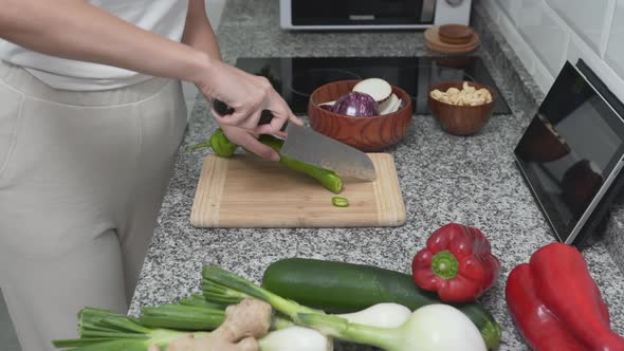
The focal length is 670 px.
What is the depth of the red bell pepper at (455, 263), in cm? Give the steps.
Endpoints: (411, 263), (499, 263)
Physical size ~ 10.7 cm
Size in pixels = 499 - 411 = 88 px
Distance = focal length * physical size / size in pixels = 670 * 10.7 / 88 = 81.5 cm
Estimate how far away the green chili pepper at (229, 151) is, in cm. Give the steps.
Endpoints: (196, 144), (343, 189)
Physical size ~ 26.0 cm
Size in pixels = sqrt((343 - 196)**2 + (189 - 144)**2) = 154 px
Distance = focal length * physical size / size in pixels = 670 * 26.0 / 154 = 113.1 cm
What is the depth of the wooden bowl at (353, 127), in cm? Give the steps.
Endpoints: (308, 106), (411, 121)
Physical size ~ 18.3 cm
Size in pixels = sqrt((411 - 308)**2 + (121 - 106)**2) = 104 px
Distance = focal length * physical size / size in pixels = 670 * 18.3 / 104 = 117.9 cm
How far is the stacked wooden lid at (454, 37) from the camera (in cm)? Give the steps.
Endpoints: (424, 39), (478, 39)
Physical size ~ 13.5 cm
Size in pixels = 478 - 424 = 54 px
Distance = focal length * physical size / size in pixels = 670 * 13.5 / 54 = 167.5 cm
